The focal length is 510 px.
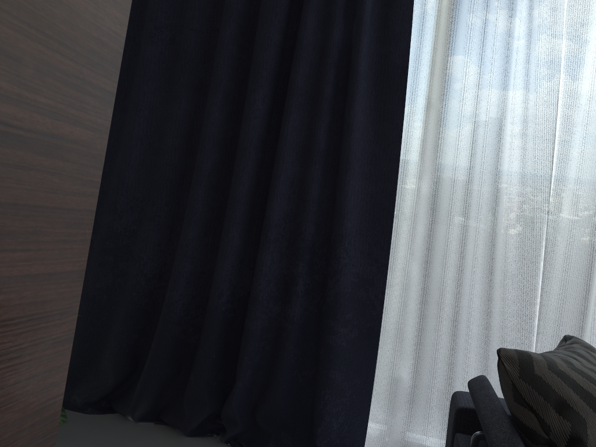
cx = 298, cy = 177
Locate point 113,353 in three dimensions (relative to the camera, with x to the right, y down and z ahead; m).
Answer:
(-0.82, 0.78, 2.29)

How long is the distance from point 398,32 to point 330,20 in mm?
299

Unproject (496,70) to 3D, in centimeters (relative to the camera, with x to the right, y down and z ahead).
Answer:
(84, -45, 217)

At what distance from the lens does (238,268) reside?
224cm

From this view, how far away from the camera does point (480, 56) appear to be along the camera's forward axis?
217cm

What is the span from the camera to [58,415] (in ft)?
3.44

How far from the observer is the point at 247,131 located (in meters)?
2.24

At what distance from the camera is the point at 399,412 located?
2104mm

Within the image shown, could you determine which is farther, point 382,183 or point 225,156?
point 225,156

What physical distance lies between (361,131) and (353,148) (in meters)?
0.08

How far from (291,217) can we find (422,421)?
986 mm

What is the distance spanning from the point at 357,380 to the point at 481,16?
63.5 inches

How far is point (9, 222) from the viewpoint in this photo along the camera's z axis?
864 millimetres

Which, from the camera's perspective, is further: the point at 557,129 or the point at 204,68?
the point at 204,68

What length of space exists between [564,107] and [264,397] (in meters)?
1.71

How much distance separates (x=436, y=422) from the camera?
2.06 m

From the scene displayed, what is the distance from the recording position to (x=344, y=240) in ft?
6.96

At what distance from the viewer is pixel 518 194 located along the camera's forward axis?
208 cm

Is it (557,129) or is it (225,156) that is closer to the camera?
(557,129)

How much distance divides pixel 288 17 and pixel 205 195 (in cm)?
89

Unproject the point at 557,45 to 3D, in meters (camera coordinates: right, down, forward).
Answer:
(1.07, -0.54, 2.11)
